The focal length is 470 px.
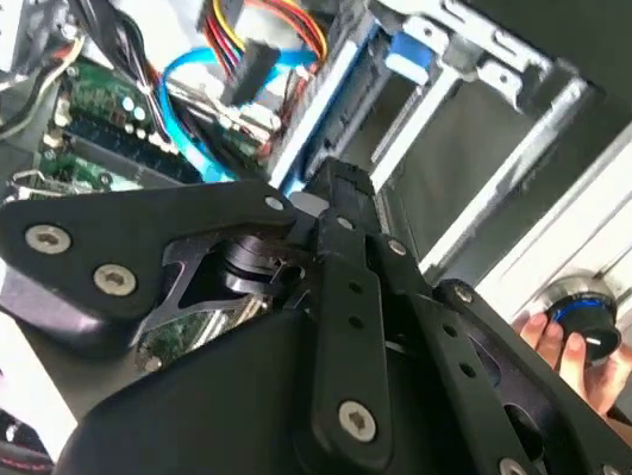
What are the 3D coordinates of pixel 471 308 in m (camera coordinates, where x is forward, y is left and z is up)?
(0.115, -0.037, -0.017)

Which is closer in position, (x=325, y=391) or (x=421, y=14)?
(x=325, y=391)

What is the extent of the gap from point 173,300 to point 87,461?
1.82 inches

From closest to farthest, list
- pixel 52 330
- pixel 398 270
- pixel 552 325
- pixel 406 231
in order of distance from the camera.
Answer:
pixel 52 330
pixel 398 270
pixel 406 231
pixel 552 325

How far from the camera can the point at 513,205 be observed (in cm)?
19.4

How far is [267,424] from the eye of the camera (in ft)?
0.21

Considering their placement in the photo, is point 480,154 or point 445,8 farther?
point 480,154

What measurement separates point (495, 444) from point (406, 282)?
4.7cm

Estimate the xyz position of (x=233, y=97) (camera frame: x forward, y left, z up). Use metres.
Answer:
(0.158, 0.028, 0.048)

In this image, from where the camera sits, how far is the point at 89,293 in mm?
66

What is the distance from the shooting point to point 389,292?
0.11 meters

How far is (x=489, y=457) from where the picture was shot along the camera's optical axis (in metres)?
0.07

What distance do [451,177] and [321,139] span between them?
0.356ft

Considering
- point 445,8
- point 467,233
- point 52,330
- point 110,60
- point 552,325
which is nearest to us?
point 52,330

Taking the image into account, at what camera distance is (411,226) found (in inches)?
12.03

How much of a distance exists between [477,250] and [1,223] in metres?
0.18

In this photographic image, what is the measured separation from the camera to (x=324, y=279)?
0.09m

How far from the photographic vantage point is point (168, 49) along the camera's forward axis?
32.7 cm

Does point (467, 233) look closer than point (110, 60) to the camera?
Yes

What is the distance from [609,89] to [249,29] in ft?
0.76

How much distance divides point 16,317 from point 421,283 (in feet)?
0.28

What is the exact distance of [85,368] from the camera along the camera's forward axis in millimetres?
66

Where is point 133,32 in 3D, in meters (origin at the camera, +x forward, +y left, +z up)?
(0.256, 0.102, 0.115)
